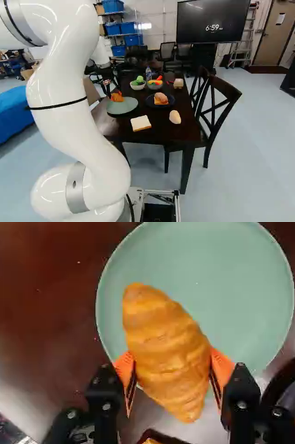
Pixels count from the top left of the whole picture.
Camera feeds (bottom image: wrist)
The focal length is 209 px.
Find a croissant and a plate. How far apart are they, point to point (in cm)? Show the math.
Croissant: at (166, 350), depth ≈ 15.2 cm
Plate: at (238, 283), depth ≈ 27.5 cm
Gap in the image plane ≈ 11.6 cm
Depth gap = 27.5 - 15.2 = 12.3 cm
Total distance = √(gap in the image plane² + depth gap²) = √(11.6² + 12.3²) = 16.9 cm
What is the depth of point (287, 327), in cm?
28.9
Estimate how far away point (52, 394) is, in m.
0.30
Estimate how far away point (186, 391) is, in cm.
16.4
